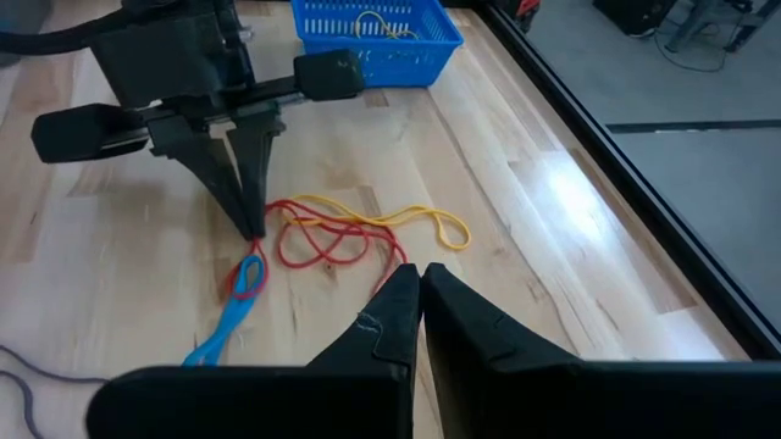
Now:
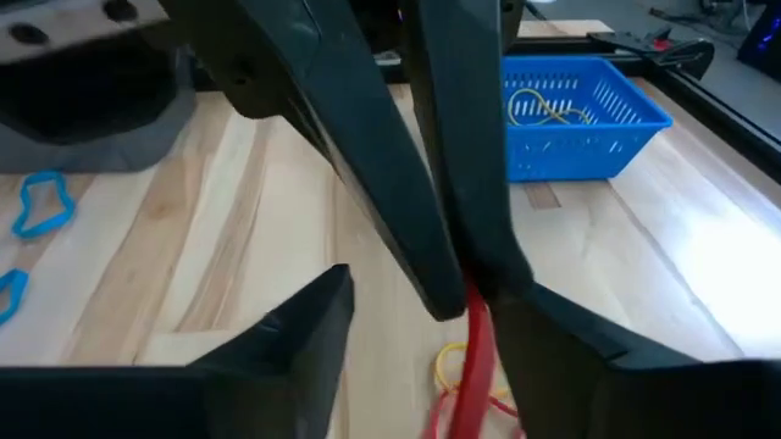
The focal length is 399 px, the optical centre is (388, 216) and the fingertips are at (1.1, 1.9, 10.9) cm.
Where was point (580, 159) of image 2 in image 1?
[402, 69]
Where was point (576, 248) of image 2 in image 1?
[395, 133]
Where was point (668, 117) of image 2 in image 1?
[461, 37]
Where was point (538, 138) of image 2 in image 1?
[368, 50]
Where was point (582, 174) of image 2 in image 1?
[407, 82]
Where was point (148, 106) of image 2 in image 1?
out of view
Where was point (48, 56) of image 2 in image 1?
out of view
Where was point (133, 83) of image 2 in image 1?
out of view
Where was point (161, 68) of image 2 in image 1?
out of view
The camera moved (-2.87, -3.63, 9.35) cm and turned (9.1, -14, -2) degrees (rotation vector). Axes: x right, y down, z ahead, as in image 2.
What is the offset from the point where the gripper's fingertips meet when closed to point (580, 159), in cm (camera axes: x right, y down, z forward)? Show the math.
Match in image 1: (402, 69)
Lens distortion: small
Corrected for the turn = (402, 69) rotated by (-9.1, 14, 2) degrees = (504, 136)
Shift in x = 504 − 580 = -76 px
Pixels from centre = 504 − 388 = 116 px
Depth = (focal length × move right − pixels from centre × move ahead) / shift = (399 × (-2.87) − 116 × 9.35) / (-76) = (-1145.13 − 1084.6) / (-76) = -2229.73 / (-76) = 29.3 cm
Right of the camera ≈ 14.2 cm
Down from the camera ≈ -4.3 cm
Offset = (right, down, depth) − fingertips = (14.2, -4.3, 29.3) − (1.1, 1.9, 10.9) = (13.1, -6.2, 18.4) cm
Is that point where the fingertips would close? no
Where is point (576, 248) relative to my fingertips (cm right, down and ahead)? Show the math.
Match in image 1: (395, 133)
Lens distortion: small
Corrected for the turn = (395, 133) rotated by (-9.1, 14, 2) degrees = (496, 198)
Shift in x = 496 − 576 = -80 px
Pixels from centre = 496 − 388 = 108 px
Depth = (focal length × move right − pixels from centre × move ahead) / shift = (399 × (-2.87) − 108 × 9.35) / (-80) = (-1145.13 − 1009.8) / (-80) = -2154.93 / (-80) = 26.9 cm
Right of the camera = (x − centre x) × depth / focal length = (576 − 388) × 26.9 / 399 = 12.7 cm
Down from the camera = (y − centre y) × depth / focal length = (248 − 216) × 26.9 / 399 = 2.2 cm
Offset = (right, down, depth) − fingertips = (12.7, 2.2, 26.9) − (1.1, 1.9, 10.9) = (11.6, 0.3, 16.0) cm
Is that point where the fingertips would close? no
